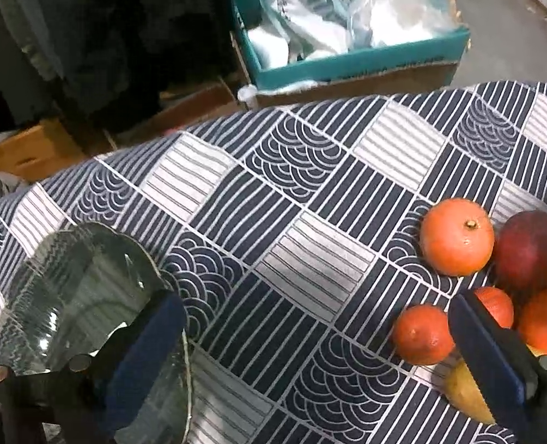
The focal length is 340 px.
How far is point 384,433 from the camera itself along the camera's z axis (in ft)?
0.647

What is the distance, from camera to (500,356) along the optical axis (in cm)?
6.8

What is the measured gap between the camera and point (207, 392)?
21.9cm

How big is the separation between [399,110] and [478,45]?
992 millimetres

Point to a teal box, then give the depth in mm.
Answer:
(360, 59), 406 mm

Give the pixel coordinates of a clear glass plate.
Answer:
(66, 282)

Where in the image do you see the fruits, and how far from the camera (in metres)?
[532, 249], 0.196 metres

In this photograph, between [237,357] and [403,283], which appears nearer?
[237,357]

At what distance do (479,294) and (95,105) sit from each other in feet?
1.853

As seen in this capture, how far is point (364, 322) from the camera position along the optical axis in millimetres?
241

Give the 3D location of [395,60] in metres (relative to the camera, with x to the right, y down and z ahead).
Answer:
(0.173, -0.233, 0.419)

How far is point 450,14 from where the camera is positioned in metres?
0.372

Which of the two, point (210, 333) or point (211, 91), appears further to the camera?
point (211, 91)

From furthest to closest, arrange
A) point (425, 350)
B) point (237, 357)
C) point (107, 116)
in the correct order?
1. point (107, 116)
2. point (237, 357)
3. point (425, 350)

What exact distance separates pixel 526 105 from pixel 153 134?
728 mm

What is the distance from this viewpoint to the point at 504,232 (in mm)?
221

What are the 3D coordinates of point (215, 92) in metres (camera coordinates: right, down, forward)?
(-0.129, -0.272, 0.669)

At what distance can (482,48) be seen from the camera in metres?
0.895

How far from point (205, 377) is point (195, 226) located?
0.124 metres

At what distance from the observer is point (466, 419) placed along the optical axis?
190mm
